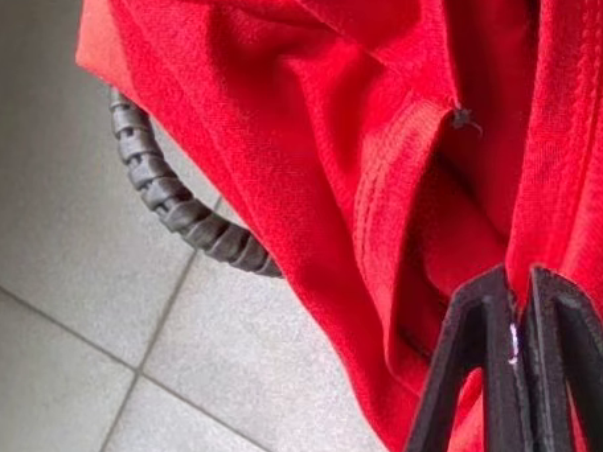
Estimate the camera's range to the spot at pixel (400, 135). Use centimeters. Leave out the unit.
18.6
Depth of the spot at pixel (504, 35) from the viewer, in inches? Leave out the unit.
7.0
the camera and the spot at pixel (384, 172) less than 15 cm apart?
No.
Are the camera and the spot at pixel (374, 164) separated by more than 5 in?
Yes.
